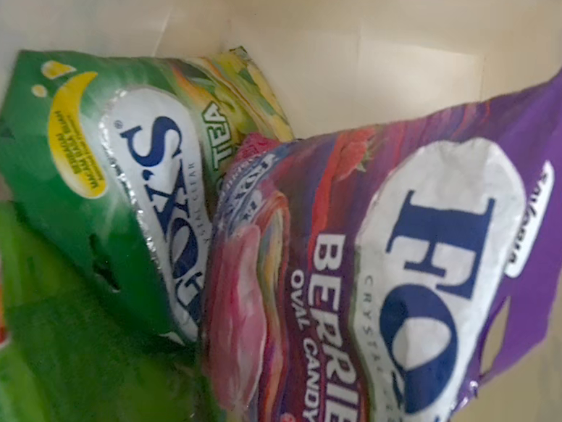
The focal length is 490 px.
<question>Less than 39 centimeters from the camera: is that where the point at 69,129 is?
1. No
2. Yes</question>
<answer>2</answer>
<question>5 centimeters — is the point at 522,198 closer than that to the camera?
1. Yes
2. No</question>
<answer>2</answer>
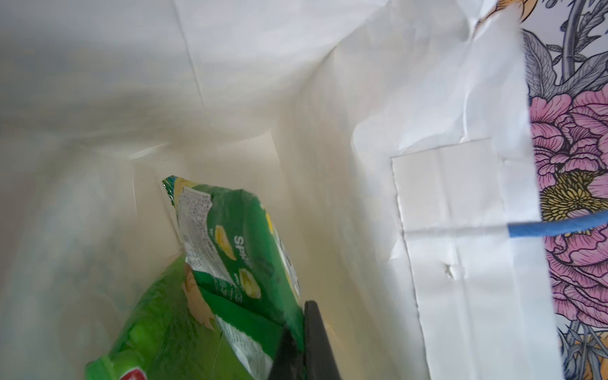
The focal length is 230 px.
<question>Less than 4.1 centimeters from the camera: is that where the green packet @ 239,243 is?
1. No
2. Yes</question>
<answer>1</answer>
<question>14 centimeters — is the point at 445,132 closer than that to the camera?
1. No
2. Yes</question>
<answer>2</answer>
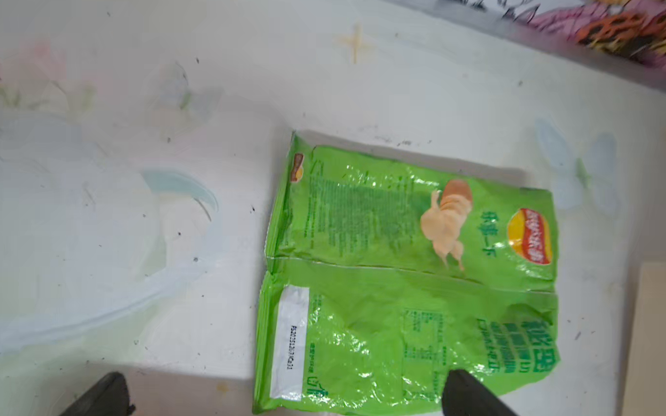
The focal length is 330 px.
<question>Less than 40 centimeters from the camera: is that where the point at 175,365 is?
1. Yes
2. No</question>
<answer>1</answer>
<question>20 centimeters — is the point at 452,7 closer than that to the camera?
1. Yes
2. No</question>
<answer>2</answer>
